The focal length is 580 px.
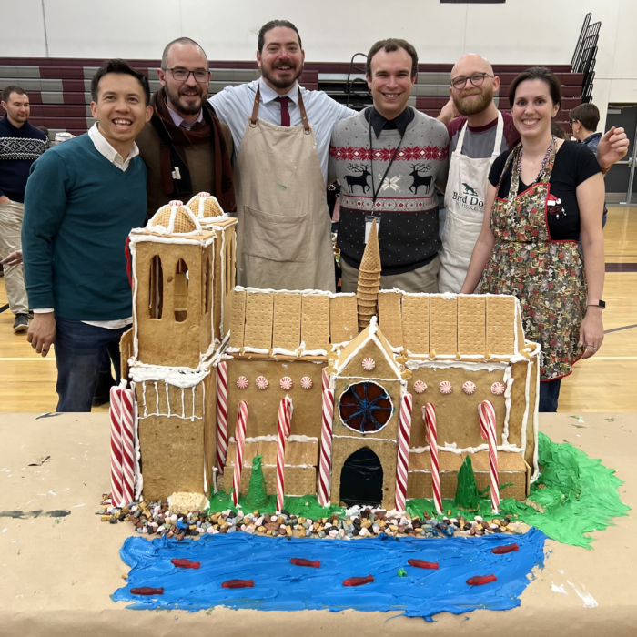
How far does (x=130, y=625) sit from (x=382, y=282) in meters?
1.88

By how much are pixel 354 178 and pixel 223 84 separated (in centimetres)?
888

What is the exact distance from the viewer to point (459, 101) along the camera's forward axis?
2.74m

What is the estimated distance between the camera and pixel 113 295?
2.36 m

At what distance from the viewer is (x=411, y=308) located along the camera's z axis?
1963mm

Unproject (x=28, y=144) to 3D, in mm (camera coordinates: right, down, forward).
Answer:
(-2699, -1622, 5418)

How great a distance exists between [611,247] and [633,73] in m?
4.93

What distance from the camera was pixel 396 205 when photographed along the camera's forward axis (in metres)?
2.78

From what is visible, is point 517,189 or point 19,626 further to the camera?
point 517,189

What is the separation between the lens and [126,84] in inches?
85.5

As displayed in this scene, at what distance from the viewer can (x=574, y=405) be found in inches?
158

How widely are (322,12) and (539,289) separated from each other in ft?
33.9

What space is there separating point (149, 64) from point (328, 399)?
10385 millimetres

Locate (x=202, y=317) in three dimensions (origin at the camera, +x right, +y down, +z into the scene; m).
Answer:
(-0.35, 0.00, 1.75)

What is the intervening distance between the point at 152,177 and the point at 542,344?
1.83 m

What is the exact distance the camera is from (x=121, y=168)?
91.7 inches

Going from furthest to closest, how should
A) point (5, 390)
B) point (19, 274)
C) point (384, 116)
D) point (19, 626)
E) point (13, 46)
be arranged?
point (13, 46) > point (19, 274) > point (5, 390) > point (384, 116) > point (19, 626)

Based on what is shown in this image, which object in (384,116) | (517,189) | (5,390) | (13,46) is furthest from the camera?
(13,46)

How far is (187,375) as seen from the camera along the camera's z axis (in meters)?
1.76

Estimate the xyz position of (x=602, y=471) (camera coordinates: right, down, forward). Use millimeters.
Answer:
(1002, 540, 2051)

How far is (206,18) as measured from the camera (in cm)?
1074

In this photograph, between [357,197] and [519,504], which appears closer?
[519,504]

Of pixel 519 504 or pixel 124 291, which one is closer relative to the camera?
pixel 519 504
